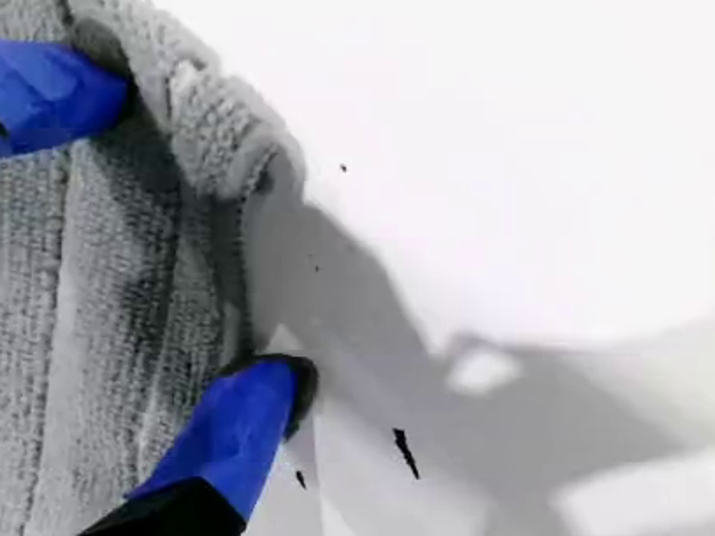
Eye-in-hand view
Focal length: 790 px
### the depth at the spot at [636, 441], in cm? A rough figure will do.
11

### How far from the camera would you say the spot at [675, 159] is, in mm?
100

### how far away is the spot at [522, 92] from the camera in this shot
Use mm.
106

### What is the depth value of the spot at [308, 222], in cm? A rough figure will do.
13

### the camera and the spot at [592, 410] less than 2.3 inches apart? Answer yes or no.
No

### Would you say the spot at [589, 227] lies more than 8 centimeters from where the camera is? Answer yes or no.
Yes

